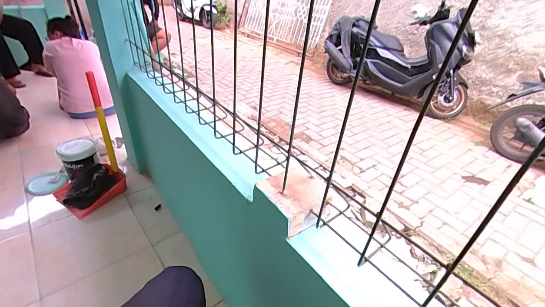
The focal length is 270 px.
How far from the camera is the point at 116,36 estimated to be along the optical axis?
1.151 meters

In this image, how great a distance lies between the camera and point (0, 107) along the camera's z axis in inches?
58.19

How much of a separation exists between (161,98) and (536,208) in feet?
7.816

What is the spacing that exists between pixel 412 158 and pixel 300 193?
1.984 meters

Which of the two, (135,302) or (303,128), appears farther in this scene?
(303,128)

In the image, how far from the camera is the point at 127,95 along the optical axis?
1.247 m

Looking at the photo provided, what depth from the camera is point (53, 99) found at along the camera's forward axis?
2.104 metres

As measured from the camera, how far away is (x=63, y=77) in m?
1.746

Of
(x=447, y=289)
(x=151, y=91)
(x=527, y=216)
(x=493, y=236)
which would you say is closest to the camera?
(x=151, y=91)

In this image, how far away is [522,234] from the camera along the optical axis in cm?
166.0

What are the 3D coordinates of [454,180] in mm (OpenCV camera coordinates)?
(1351, 201, 2030)

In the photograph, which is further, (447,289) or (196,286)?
(447,289)

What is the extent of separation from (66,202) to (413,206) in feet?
6.466

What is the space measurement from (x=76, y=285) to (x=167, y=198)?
486 millimetres

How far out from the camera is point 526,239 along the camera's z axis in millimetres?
1629

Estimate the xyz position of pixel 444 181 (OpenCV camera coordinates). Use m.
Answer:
(1.274, 0.204, 2.025)

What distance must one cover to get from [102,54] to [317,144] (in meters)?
1.686

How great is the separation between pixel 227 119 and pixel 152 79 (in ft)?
1.420

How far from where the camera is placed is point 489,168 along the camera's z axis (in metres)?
2.168

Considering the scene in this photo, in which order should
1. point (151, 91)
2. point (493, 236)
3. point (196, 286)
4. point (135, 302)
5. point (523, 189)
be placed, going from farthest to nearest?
1. point (523, 189)
2. point (493, 236)
3. point (151, 91)
4. point (196, 286)
5. point (135, 302)

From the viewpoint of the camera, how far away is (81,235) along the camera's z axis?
1.190 m

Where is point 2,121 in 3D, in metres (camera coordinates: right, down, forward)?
(-1.475, -0.174, 1.496)
